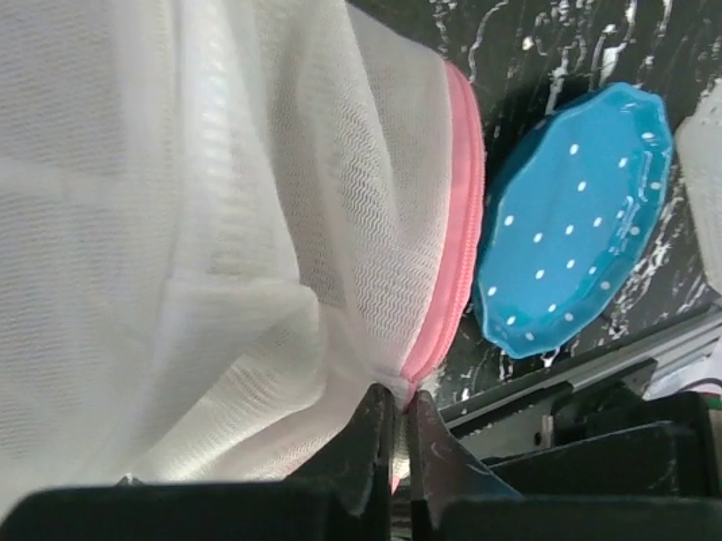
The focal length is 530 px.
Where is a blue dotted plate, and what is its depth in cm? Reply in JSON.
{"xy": [576, 196], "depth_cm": 36.5}
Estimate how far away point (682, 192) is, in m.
0.48
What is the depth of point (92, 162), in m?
0.16
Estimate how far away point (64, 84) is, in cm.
15.7
